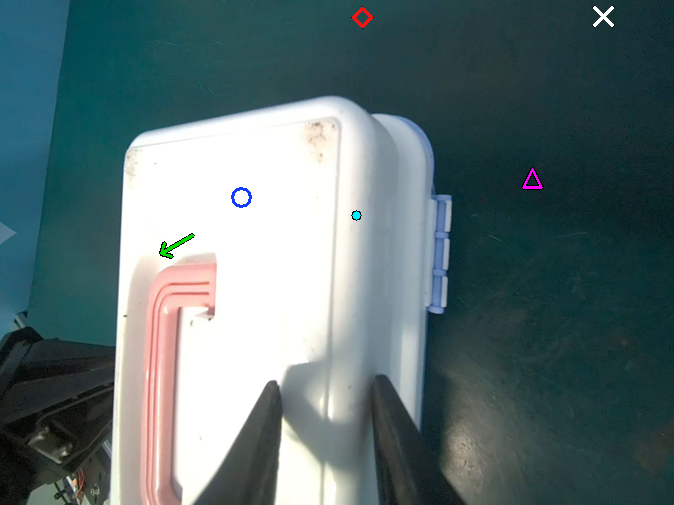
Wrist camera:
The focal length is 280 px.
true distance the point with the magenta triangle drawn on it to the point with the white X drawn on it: 84 millimeters
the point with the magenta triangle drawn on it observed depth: 171 millimeters
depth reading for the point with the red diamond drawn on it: 210 millimeters
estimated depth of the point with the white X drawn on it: 155 millimeters
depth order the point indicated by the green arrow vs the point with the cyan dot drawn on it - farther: the point indicated by the green arrow
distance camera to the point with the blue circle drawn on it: 101 millimeters
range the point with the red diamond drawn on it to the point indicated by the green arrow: 213 millimeters
